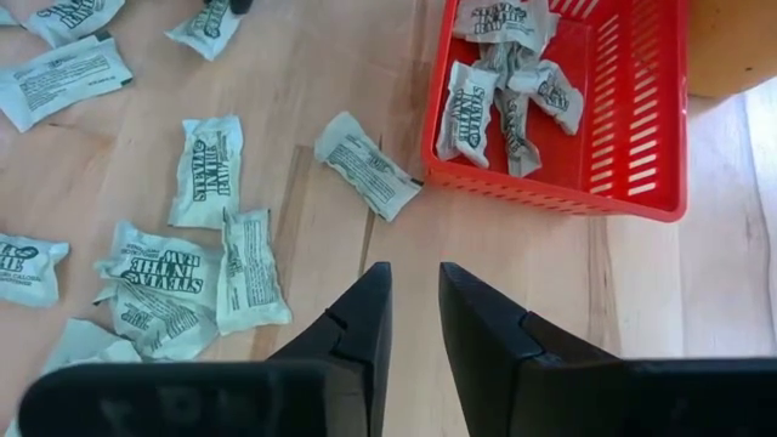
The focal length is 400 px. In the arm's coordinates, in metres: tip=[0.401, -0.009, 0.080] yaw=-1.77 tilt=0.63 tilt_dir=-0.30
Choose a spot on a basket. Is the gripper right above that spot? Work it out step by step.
Basket: at (548, 193)
Where the gripper would land: (393, 302)
Gap right in the picture ≈ 0.057 m
Gap up in the picture ≈ 0.040 m
Picture right, in the arm's axes = (cos(yaw), sin(yaw)) = (cos(-1.77), sin(-1.77)) = (-0.198, -0.980)
Picture up, in the arm's axes = (-sin(yaw), cos(yaw)) = (0.980, -0.198)
Move = gap right × picture right + gap up × picture up = 0.057 × (-0.198, -0.980) + 0.040 × (0.980, -0.198) = (0.028, -0.064) m
Goal = tip + move = (0.401, -0.009) + (0.028, -0.064) = (0.429, -0.073) m
Length of the move = √(0.028² + (-0.064)²) = 0.070 m
Lined up (within 0.02 m)? 0.070 ≥ 0.02, so no
